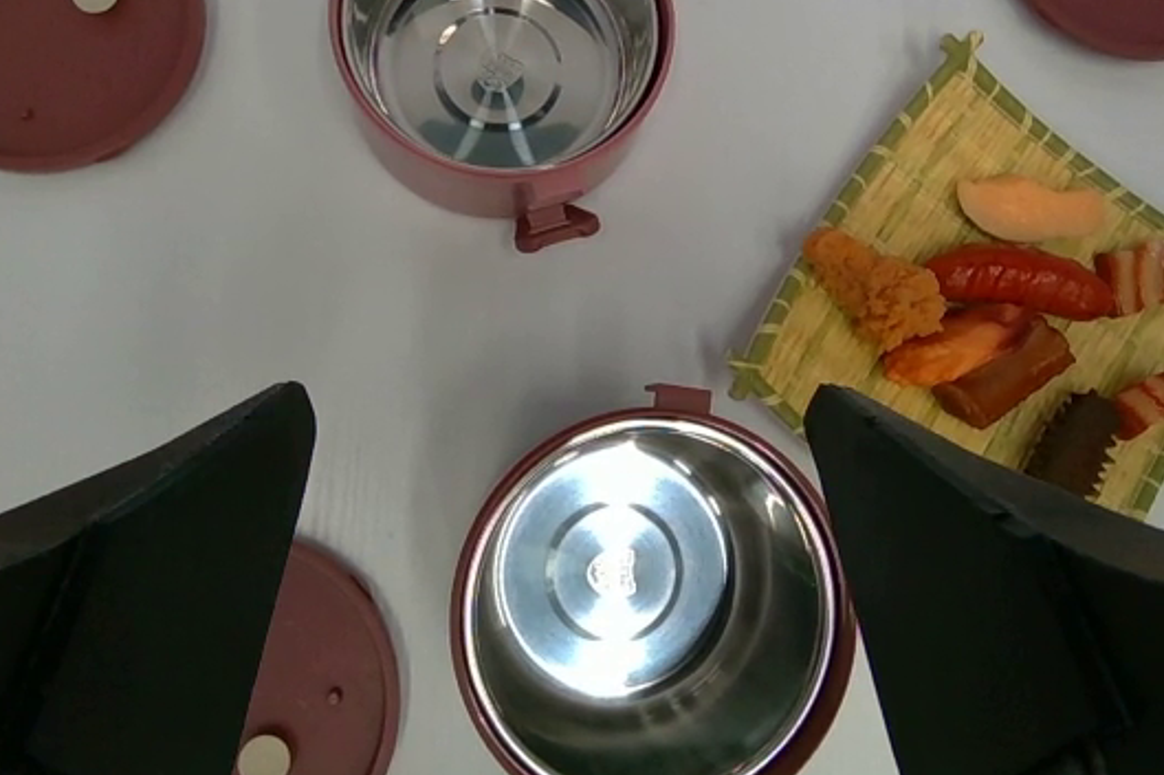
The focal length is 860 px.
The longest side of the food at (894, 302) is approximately 6.4 centimetres.
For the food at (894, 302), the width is 3.5 centimetres.
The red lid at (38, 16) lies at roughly 39.4 centimetres from the camera.
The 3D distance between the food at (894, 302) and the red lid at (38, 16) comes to 41.4 centimetres.
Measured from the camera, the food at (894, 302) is 38.3 centimetres away.
